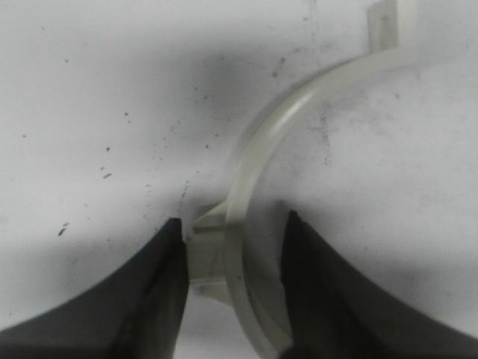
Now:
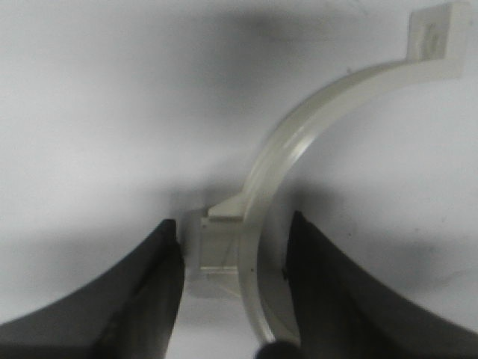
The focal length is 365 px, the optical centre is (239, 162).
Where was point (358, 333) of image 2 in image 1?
on the gripper
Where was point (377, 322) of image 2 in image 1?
on the gripper
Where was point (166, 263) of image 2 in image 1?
on the gripper
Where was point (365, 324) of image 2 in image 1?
on the gripper
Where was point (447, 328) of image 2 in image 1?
on the gripper
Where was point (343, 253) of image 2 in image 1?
on the gripper
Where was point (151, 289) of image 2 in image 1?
on the gripper
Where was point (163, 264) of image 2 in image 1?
on the gripper
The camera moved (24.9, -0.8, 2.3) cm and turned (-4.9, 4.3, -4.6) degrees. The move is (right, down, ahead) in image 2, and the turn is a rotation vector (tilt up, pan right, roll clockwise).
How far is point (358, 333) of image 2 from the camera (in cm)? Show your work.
Same point in image 1: it moves with the camera, so can't triangulate
Depth ≈ 7.3 cm
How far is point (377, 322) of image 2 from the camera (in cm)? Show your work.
Same point in image 1: it moves with the camera, so can't triangulate
Depth ≈ 6.7 cm
